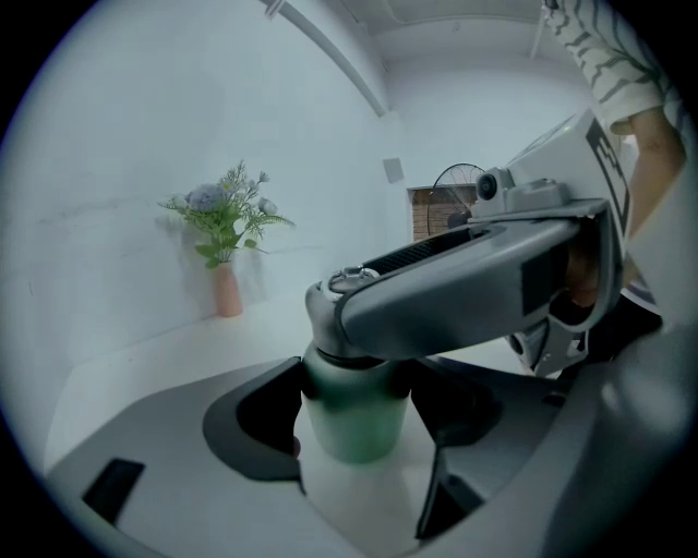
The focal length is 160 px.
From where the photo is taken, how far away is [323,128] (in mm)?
581

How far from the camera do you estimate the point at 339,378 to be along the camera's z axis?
84 mm

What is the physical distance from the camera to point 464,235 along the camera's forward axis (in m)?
0.10

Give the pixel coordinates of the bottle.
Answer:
[349, 434]

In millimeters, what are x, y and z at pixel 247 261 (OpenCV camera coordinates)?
(-283, -47, 409)

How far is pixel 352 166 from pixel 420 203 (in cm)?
87.2

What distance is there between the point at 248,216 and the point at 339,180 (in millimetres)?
580

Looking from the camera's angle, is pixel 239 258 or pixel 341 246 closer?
pixel 239 258

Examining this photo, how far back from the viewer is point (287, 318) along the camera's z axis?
1.169 feet

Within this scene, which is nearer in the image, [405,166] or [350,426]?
[350,426]

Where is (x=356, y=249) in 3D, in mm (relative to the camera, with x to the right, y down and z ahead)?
(35, -164, 916)

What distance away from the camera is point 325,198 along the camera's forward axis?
26.13 inches

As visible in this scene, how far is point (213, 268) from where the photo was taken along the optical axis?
0.921 feet

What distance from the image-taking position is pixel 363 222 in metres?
0.98

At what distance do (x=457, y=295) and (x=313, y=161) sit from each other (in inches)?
28.80

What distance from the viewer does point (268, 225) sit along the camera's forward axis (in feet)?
1.50

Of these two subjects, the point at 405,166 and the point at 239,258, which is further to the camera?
the point at 405,166

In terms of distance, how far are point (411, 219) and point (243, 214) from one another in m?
1.45
